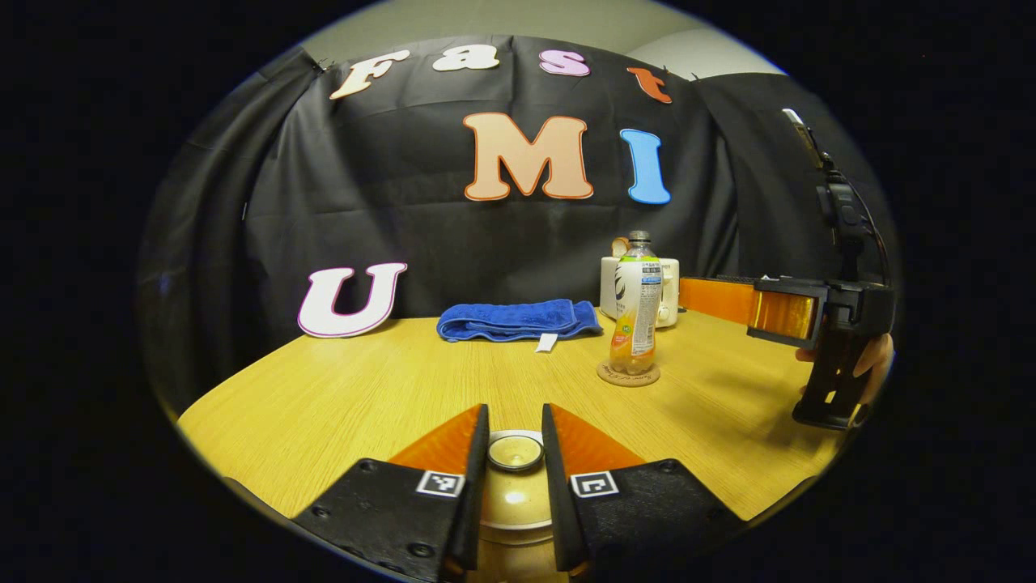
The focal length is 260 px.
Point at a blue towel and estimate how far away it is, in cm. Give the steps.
Position in the image: (523, 321)
Endpoints: (437, 325), (596, 316)
Size in pixels = √((596 - 437)² + (325 - 316)²) = 159 px
Physical size ≈ 33.6 cm
Distance = focal length · physical size / size in pixels = 260 · 33.6 / 159 = 54.9 cm
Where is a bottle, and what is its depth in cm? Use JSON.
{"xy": [638, 270], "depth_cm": 25.8}
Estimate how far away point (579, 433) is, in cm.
10.5
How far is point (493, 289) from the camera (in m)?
0.693
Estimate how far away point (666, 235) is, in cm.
63.2
